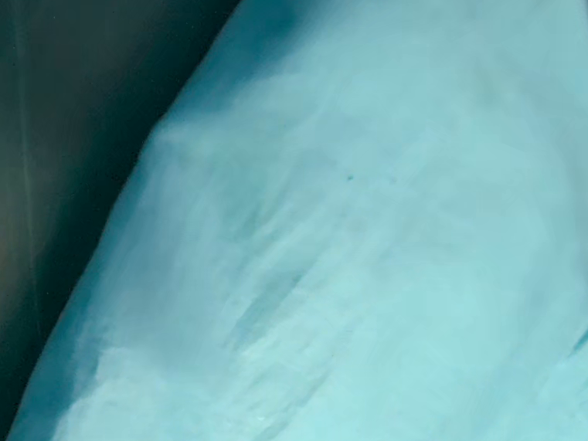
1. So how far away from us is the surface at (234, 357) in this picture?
Estimated at 11.1 cm.
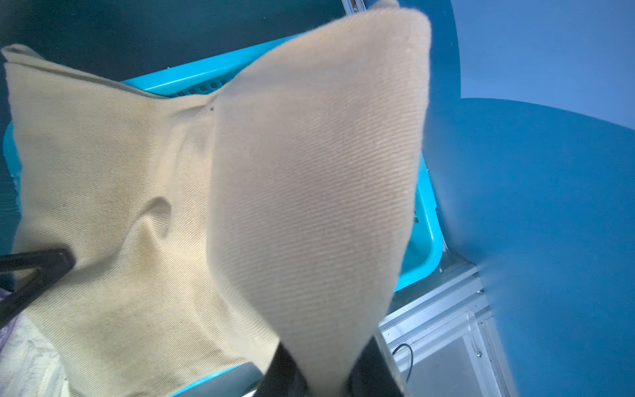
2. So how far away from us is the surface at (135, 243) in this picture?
Estimated at 16.2 cm.
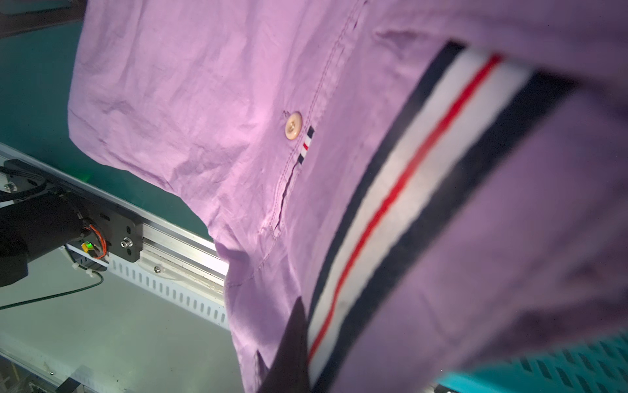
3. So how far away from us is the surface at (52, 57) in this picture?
Estimated at 22.0 cm.
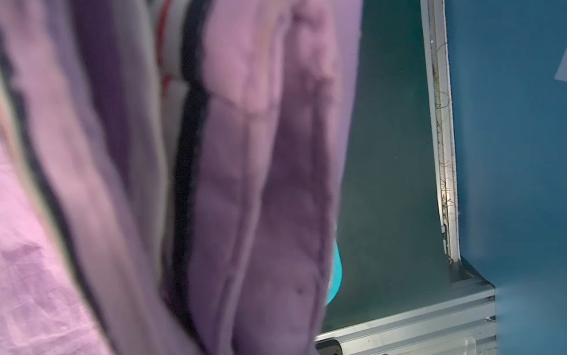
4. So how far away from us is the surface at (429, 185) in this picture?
Estimated at 37.3 cm.
